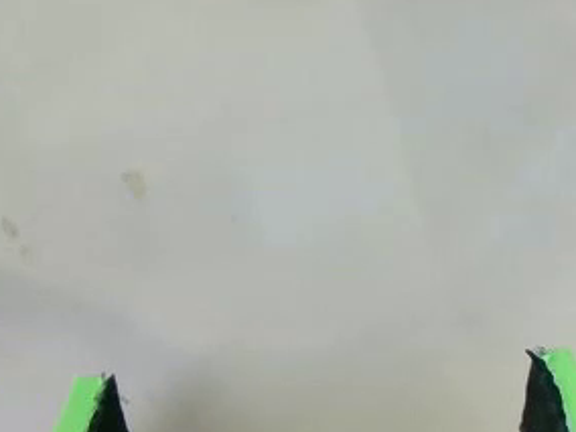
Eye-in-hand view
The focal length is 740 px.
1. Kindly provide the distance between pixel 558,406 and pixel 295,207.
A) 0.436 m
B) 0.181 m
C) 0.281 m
B)
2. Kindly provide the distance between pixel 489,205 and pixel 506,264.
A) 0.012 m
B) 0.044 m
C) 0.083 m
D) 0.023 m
D)
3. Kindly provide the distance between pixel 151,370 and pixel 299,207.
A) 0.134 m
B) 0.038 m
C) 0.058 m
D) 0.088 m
D)
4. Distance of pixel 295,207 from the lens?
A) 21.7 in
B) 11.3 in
B)
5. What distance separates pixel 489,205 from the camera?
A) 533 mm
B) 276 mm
B)
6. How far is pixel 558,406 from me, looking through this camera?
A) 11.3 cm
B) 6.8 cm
A)
